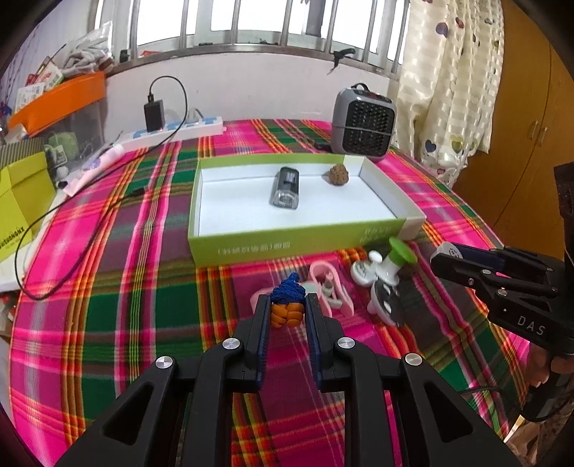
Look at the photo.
Input: Could you check which is nearer to the camera, the green-sided cardboard box at pixel <236, 224> or the white power strip at pixel <210, 125>? Answer in a sentence.
Output: That would be the green-sided cardboard box.
Input: Planning a pinch grasp on the blue-and-orange knitted toy: how wide is it in cm? Tell me briefly.
Output: Something like 1.8 cm.
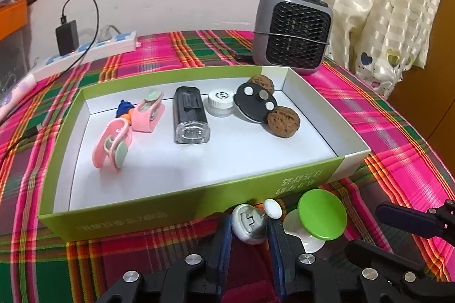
Input: Could you check which is nearer to the camera, the white power strip or the small white jar at pixel <219, 99>? Answer in a sentence.
Output: That would be the small white jar.
Input: Planning a pinch grasp on the small white jar at pixel <219, 99>: how wide is it in cm? Tell me briefly.
Output: Something like 2.5 cm.
